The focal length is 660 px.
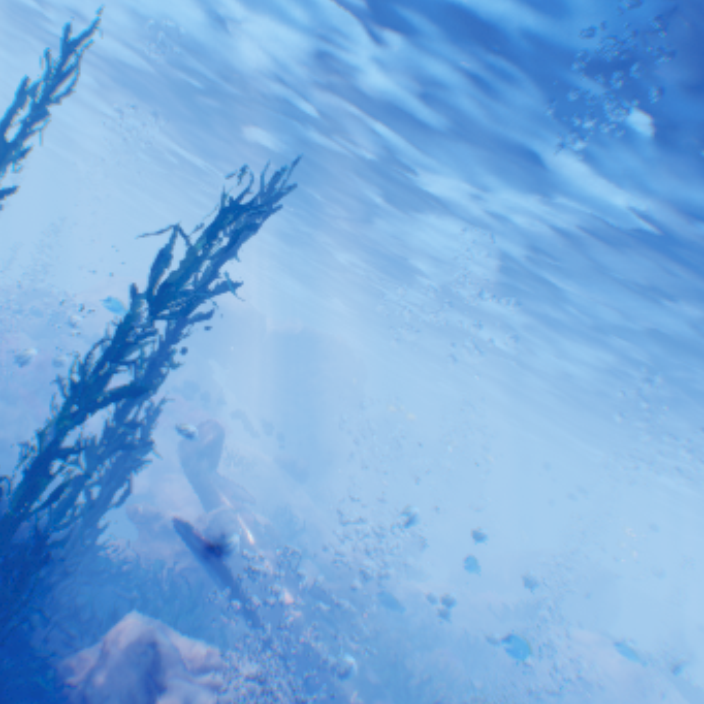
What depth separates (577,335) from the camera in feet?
85.9

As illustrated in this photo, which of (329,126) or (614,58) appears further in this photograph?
(329,126)

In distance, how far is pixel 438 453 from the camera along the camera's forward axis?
5780 cm

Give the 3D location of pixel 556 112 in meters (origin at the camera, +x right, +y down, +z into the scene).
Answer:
(3.78, -4.59, 12.80)

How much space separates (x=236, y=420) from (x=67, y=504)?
36155 millimetres

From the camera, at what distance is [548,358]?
31858 mm

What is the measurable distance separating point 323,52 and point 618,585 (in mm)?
54366

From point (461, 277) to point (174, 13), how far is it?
581 inches

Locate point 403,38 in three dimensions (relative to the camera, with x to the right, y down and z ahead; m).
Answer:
(0.97, -6.17, 12.61)

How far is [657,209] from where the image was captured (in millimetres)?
14601

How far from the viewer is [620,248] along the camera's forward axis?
17.3 meters

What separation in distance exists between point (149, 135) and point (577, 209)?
20801mm

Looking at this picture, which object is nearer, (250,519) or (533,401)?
(250,519)

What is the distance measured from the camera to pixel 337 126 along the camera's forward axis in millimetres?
18163

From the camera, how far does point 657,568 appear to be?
38.1m

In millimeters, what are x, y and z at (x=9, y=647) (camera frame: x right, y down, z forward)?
(-5217, 4430, 9847)

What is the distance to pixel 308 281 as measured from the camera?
45.7m

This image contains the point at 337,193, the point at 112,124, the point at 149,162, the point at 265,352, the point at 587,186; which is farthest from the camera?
the point at 265,352

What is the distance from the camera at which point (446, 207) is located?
20.1 metres

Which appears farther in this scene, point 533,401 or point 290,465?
point 533,401

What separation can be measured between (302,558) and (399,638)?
3.91 meters

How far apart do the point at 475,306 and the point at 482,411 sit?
3683 centimetres

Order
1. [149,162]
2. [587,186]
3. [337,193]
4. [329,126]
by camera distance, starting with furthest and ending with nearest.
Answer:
[149,162] > [337,193] > [329,126] > [587,186]
